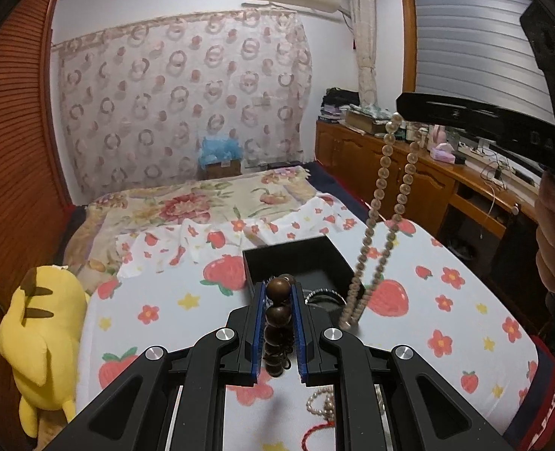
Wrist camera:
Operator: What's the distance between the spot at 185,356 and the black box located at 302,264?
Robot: 11.3 in
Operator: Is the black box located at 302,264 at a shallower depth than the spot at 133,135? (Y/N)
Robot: Y
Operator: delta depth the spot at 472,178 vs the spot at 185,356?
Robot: 35.5 in
